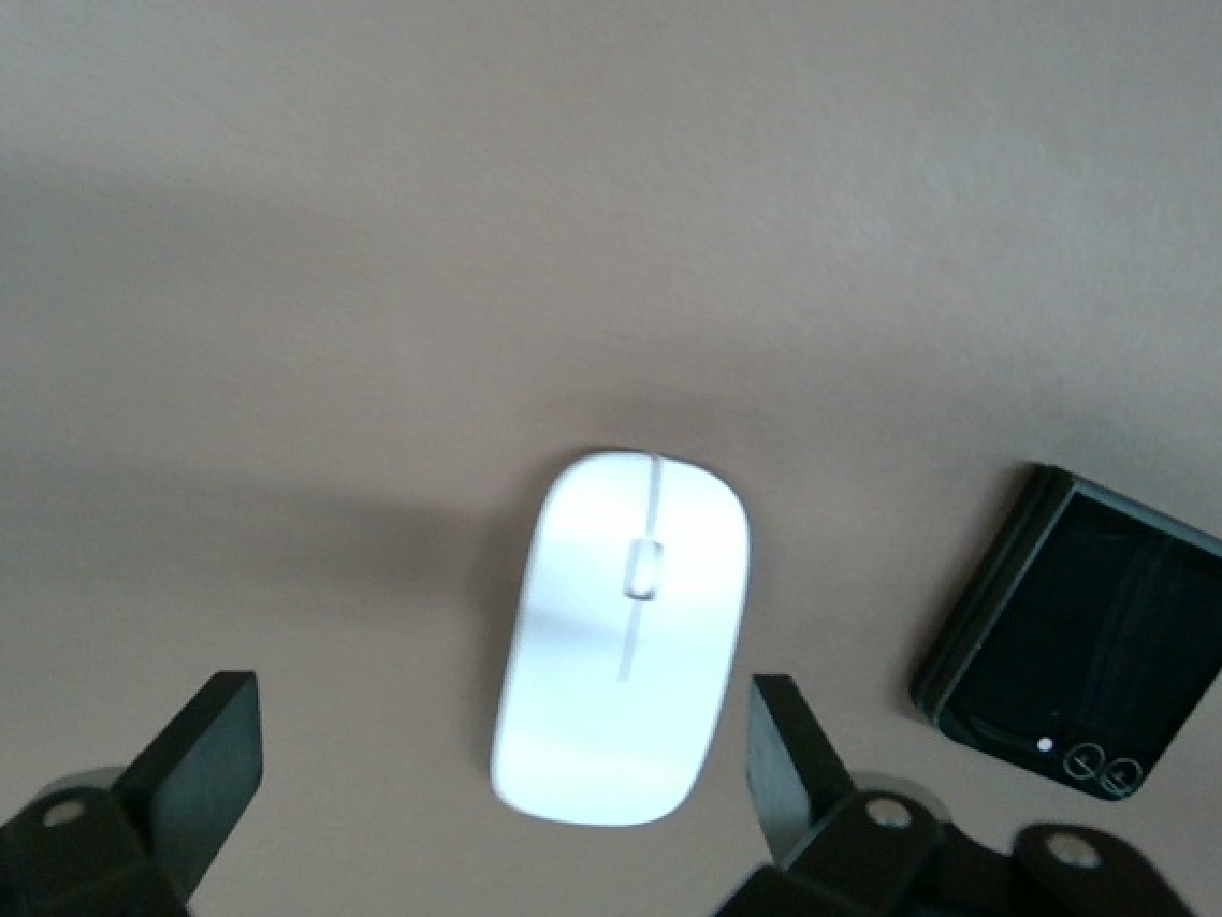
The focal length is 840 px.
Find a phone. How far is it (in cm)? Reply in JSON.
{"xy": [1087, 638], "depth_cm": 23.0}
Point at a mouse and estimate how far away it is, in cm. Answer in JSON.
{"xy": [638, 563], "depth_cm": 20.4}
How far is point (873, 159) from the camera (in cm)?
21.1
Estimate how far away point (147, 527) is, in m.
0.222
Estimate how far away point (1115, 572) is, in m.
0.226
